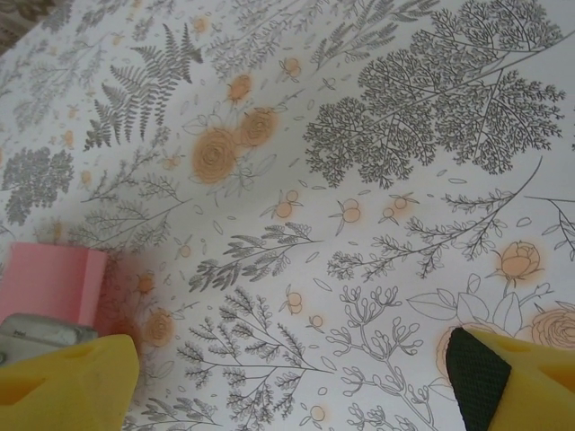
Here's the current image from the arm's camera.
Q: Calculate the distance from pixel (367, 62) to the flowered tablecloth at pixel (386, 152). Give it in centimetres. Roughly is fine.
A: 6 centimetres.
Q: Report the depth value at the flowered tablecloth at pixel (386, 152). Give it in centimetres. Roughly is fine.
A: 22 centimetres.
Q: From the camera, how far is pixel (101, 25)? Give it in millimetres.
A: 364 millimetres.
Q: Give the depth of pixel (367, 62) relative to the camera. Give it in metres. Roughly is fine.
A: 0.23 metres.
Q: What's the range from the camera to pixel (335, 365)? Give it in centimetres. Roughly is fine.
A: 21 centimetres.
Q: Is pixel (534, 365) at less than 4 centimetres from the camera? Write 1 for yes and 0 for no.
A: 0
